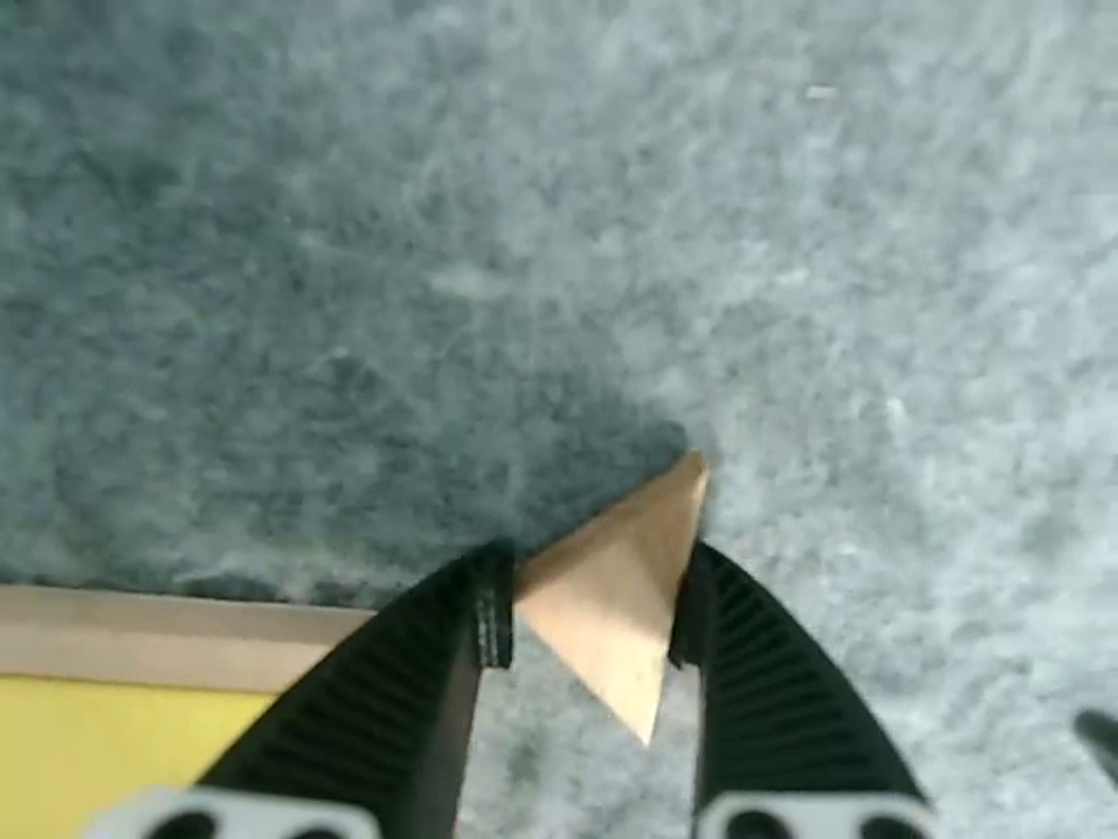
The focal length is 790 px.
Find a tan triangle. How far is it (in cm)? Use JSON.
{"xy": [596, 595], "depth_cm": 11.1}
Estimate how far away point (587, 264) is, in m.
0.101
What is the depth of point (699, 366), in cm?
10.6
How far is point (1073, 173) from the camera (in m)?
0.096
